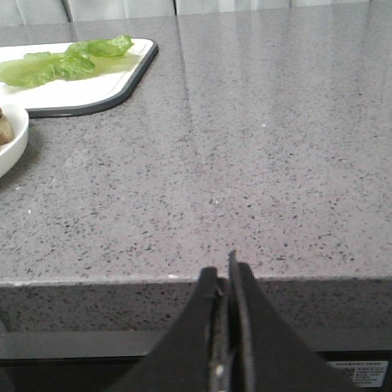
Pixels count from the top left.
Prompt: Would the gripper have to move left or right to meet the plate at (1,163)?
Response: left

Prompt: Need depth of the plate at (1,163) from the camera. I need it in cm. Leave out the unit.
Response: 27

